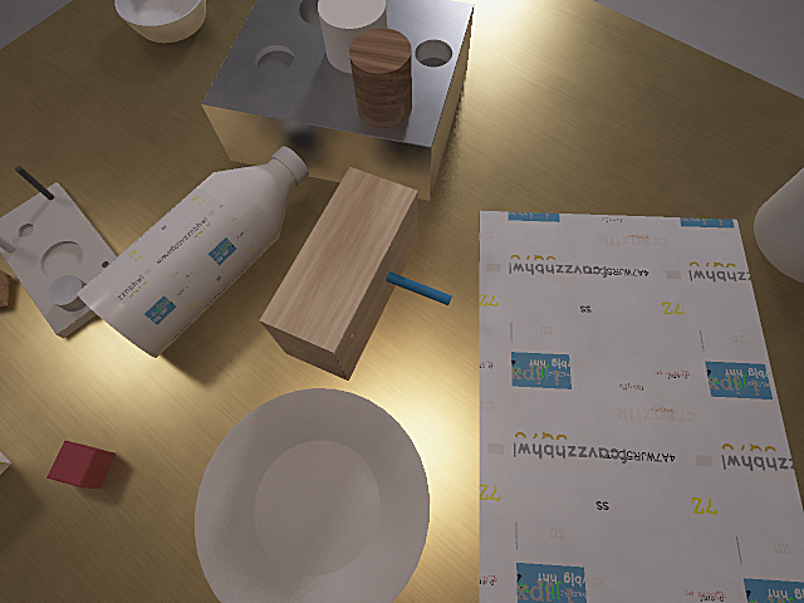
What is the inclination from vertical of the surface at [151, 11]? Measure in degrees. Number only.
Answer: 90
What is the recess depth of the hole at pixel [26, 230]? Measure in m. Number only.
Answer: 0.004
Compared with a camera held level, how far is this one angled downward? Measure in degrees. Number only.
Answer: 67
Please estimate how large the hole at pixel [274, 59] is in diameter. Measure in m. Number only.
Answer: 0.031
